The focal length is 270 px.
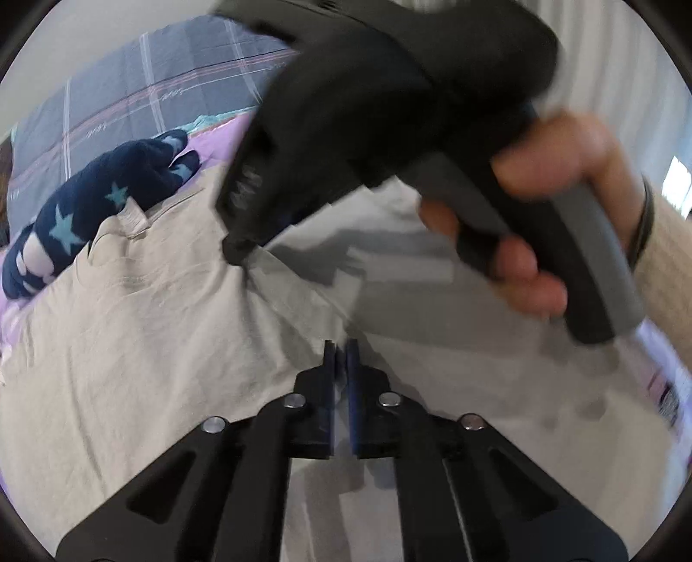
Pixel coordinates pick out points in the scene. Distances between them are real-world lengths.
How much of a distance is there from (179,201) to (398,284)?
209 mm

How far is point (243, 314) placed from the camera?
140 millimetres

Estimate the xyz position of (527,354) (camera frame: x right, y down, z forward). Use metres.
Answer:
(0.102, 0.040, 0.118)

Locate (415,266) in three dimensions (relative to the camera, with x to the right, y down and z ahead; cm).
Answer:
(4.4, -0.9, 15.8)

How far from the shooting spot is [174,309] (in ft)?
0.457

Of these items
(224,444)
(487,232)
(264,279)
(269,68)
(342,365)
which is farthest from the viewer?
(269,68)

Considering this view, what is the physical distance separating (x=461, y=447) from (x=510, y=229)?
71 millimetres

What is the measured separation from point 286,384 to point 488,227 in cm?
10.8

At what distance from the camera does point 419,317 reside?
0.138 metres

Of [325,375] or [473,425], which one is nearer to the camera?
[473,425]

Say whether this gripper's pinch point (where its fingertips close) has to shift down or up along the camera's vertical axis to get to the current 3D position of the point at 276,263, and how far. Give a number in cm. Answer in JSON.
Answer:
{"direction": "up", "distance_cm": 4.6}

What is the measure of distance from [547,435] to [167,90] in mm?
1008

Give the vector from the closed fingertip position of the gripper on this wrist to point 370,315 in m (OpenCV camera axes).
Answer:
(0.014, -0.017, 0.010)

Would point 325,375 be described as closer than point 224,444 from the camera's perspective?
No

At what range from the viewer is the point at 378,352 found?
0.127 m

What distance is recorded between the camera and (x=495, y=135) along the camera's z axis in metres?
0.059

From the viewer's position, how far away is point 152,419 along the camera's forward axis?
9.8 cm

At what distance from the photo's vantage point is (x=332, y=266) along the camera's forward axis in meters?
0.162

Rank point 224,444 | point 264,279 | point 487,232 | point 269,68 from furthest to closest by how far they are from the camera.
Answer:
point 269,68 > point 264,279 > point 487,232 > point 224,444

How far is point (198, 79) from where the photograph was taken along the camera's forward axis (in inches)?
22.09

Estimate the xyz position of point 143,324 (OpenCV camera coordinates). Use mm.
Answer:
(-125, 27, 131)

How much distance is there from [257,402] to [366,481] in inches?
2.39

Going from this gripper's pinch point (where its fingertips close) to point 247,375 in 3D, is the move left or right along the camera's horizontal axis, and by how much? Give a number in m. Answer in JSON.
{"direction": "left", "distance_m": 0.047}

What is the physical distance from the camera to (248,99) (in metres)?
0.663

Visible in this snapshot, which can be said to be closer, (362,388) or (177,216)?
(362,388)

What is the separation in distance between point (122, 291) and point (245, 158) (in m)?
0.151

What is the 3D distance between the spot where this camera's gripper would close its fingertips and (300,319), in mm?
29
